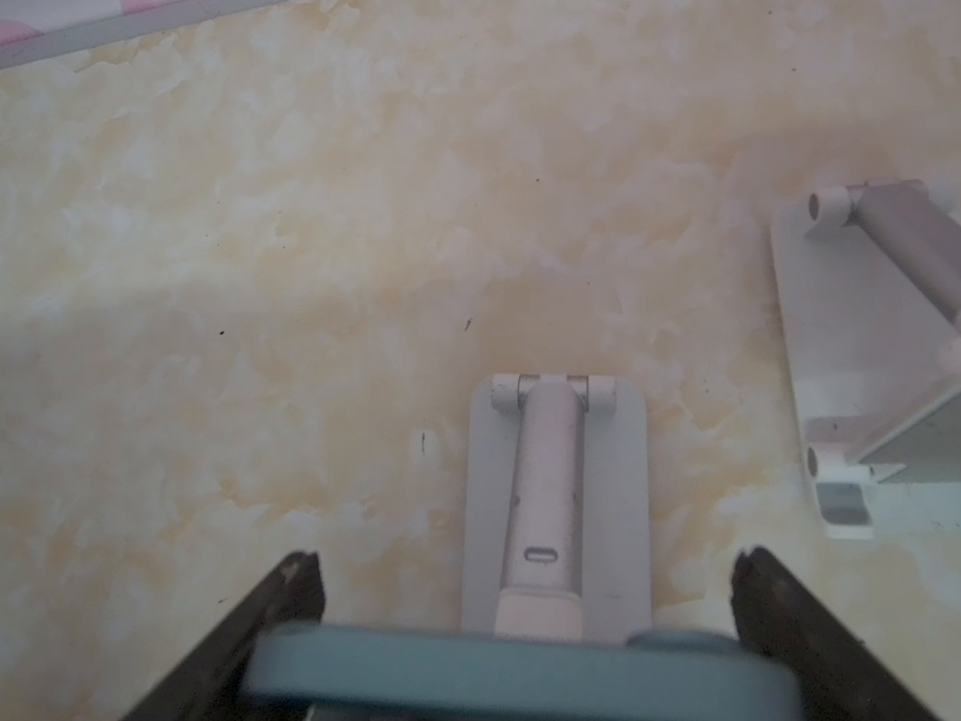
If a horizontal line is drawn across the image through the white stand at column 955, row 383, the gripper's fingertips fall below it.
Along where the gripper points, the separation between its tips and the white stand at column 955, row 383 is 19 mm.
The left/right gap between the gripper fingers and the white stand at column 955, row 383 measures 85 mm to the right.
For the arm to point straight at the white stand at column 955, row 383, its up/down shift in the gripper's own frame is 26 mm up.
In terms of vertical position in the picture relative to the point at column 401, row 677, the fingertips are further up.
